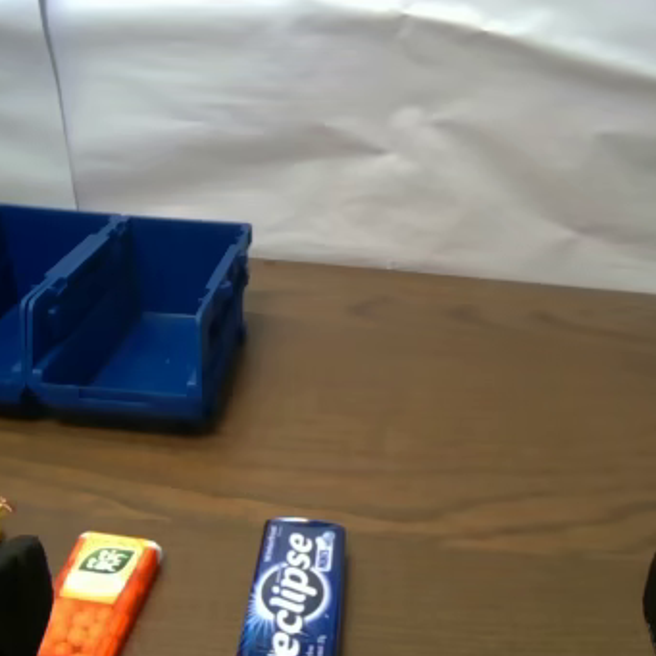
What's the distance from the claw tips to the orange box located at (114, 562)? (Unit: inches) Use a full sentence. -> The orange box located at (114, 562) sits 9 in from the gripper's fingertips.
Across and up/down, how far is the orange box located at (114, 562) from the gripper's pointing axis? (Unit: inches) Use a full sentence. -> Aligning the claw with the orange box located at (114, 562) in the tool frame takes 4 in to the left and 6 in down.
